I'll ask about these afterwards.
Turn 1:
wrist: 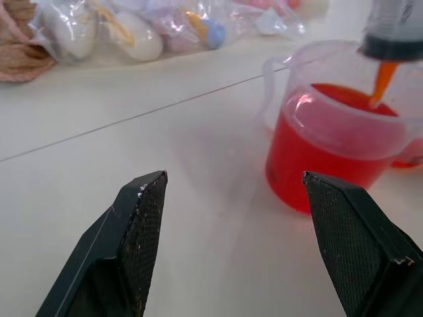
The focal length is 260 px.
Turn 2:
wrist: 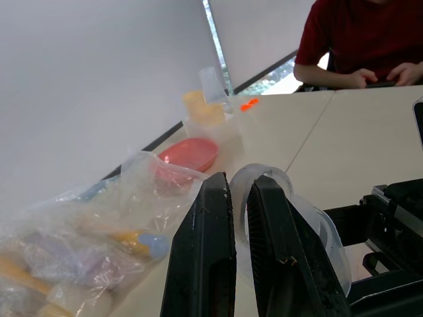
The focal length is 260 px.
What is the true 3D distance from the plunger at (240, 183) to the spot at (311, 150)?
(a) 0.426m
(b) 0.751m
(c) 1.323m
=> (a) 0.426m
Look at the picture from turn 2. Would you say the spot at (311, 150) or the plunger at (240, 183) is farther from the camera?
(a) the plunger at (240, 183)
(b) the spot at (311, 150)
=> (b) the spot at (311, 150)
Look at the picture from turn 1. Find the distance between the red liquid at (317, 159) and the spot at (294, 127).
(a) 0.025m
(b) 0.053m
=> (a) 0.025m
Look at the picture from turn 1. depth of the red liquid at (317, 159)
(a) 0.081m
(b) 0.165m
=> (b) 0.165m
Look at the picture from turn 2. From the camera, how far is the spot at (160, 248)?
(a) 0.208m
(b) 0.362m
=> (b) 0.362m
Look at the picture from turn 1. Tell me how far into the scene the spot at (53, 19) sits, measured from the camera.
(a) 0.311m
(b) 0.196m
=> (a) 0.311m
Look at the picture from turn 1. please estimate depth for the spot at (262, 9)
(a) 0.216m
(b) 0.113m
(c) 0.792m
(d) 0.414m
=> (d) 0.414m
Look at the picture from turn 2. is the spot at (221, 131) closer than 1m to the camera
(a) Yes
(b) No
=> (a) Yes
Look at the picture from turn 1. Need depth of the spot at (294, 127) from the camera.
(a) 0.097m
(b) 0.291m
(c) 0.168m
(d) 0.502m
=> (c) 0.168m
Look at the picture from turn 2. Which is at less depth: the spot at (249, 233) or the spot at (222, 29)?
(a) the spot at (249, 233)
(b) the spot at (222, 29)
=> (a) the spot at (249, 233)
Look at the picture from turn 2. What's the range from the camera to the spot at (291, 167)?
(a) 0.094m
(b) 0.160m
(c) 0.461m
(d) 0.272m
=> (c) 0.461m
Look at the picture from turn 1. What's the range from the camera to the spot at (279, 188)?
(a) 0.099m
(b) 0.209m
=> (b) 0.209m
